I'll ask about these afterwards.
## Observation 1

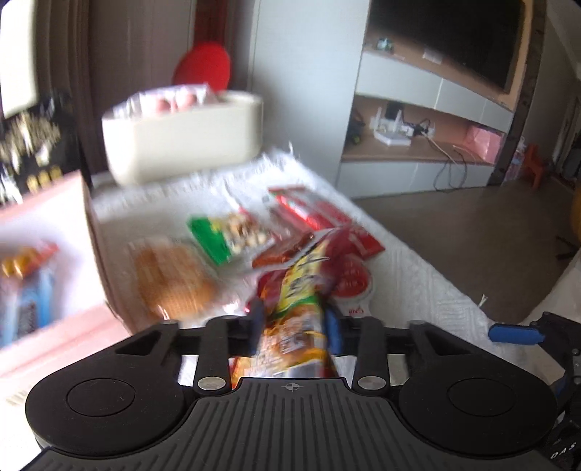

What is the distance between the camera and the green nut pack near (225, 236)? 0.237 meters
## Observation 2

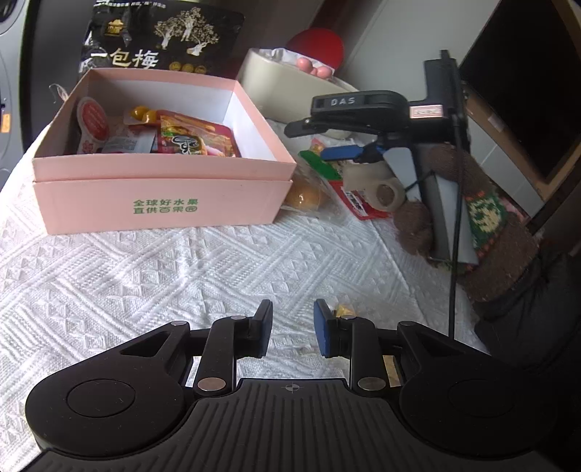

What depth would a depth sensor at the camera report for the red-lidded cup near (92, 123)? 0.201 meters
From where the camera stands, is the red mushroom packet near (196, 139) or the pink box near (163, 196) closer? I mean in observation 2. the pink box
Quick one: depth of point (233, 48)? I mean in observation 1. 0.842 meters
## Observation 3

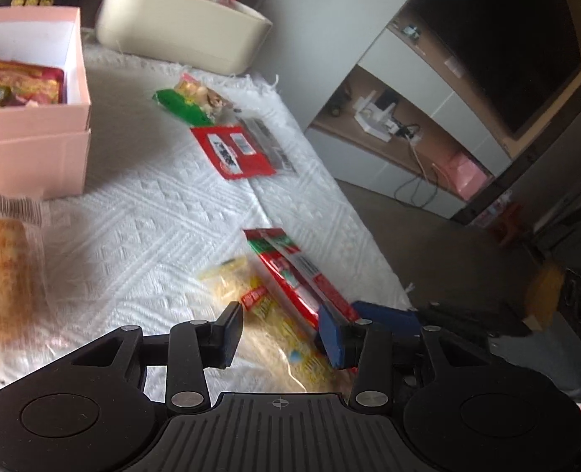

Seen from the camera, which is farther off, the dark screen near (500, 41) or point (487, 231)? point (487, 231)
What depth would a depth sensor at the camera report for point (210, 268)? 0.199 meters
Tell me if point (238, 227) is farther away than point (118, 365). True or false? true
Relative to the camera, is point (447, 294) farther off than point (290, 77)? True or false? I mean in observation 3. true
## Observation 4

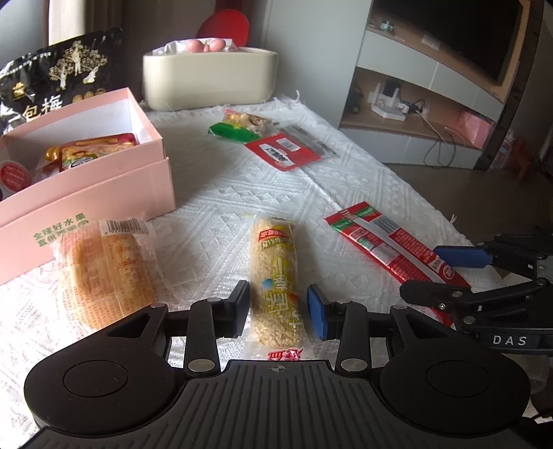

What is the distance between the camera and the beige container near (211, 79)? 0.365 meters
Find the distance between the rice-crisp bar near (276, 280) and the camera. 0.145 meters
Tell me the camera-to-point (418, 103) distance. 1.587 meters
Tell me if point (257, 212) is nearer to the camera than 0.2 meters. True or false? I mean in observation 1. false
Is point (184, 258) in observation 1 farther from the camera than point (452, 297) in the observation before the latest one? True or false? false
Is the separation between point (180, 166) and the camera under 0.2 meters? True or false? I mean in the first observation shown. false
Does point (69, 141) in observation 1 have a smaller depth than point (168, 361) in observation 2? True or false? false
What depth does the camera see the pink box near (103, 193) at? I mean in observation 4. 0.156 meters
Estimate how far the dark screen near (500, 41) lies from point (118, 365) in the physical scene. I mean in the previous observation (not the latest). 1.924 meters
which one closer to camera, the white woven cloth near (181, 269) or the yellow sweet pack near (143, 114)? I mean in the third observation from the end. the white woven cloth
